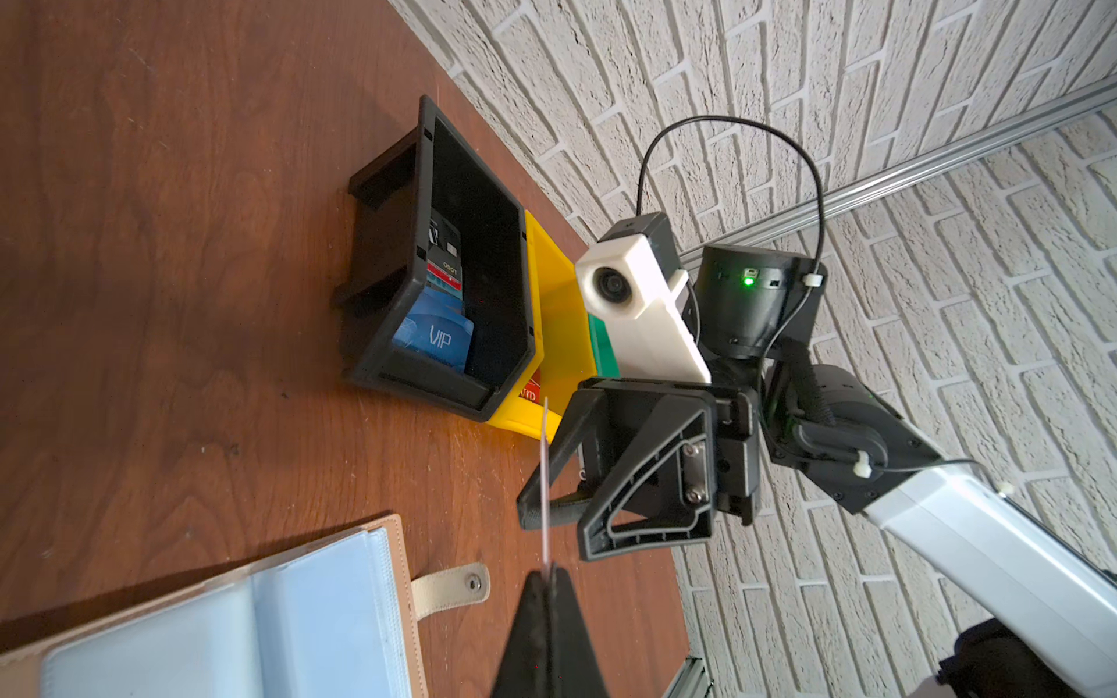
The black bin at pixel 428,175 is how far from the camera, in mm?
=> It's about 239 millimeters away.
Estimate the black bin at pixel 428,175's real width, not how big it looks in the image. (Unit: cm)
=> About 13.1 centimeters across.
